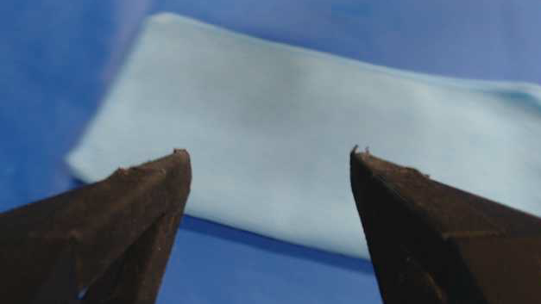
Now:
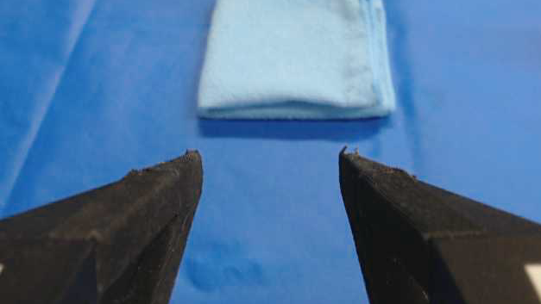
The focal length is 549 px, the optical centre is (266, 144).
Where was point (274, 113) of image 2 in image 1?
hidden
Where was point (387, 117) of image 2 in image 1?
hidden
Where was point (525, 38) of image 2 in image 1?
out of view
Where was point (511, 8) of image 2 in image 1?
out of view
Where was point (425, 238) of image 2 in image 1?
on the gripper
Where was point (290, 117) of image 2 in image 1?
hidden
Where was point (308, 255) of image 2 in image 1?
out of view
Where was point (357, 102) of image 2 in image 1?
hidden
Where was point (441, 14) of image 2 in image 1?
out of view
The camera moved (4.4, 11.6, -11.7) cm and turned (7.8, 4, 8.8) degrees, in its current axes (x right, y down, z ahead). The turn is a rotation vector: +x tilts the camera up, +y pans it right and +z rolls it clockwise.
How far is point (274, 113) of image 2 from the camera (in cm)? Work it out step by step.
Same point in image 1: hidden, so can't triangulate
Estimated depth ~ 40.4 cm
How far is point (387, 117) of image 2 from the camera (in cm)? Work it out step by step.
Same point in image 1: hidden, so can't triangulate
Estimated depth ~ 40.3 cm
